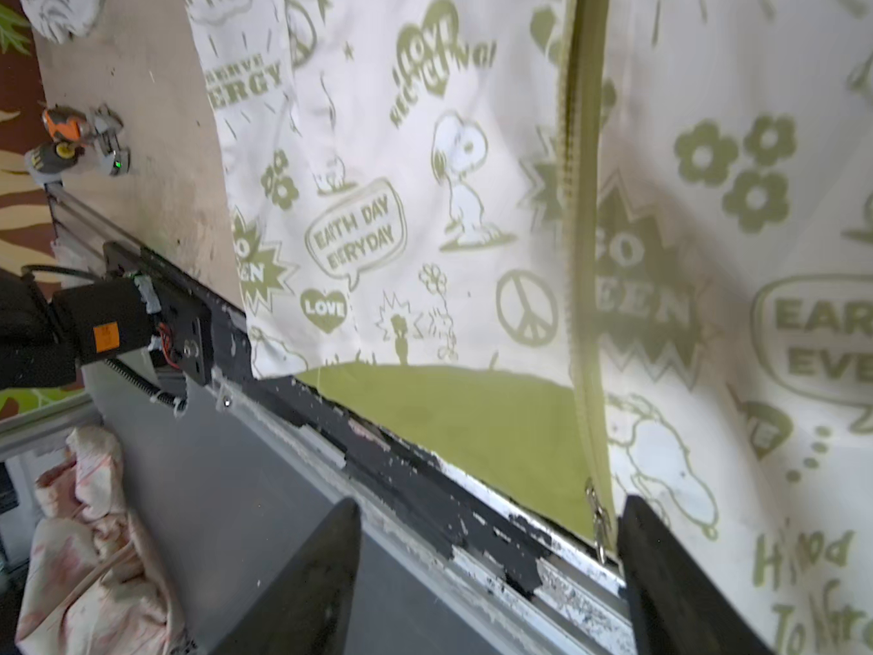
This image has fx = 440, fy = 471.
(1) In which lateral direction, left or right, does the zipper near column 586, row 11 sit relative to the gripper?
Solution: right
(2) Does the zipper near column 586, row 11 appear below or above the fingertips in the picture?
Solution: above
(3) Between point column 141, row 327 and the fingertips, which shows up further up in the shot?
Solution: point column 141, row 327
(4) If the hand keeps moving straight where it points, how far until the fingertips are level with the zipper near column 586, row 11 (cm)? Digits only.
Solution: 9.4
